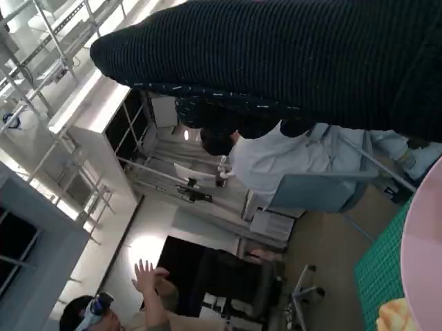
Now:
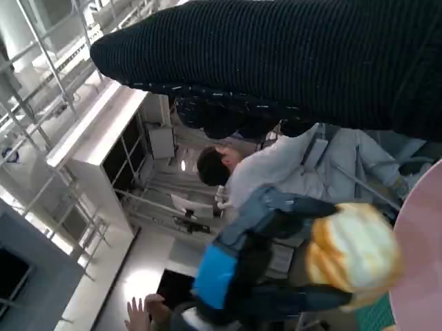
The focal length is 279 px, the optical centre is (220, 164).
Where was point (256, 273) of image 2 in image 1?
moved
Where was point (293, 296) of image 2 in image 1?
moved
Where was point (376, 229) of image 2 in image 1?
moved
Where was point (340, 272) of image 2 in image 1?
moved
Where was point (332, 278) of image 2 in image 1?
moved
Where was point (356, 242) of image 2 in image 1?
moved
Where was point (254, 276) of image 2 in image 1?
moved
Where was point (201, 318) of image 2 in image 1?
moved
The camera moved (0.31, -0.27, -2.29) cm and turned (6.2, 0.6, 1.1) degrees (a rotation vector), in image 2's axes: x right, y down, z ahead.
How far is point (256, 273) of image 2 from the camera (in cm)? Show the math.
Same point in image 1: it moved, so can't triangulate
Estimated depth ≈ 22.2 cm
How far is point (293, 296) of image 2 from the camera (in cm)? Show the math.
Same point in image 1: it moved, so can't triangulate
Estimated depth ≈ 20.2 cm
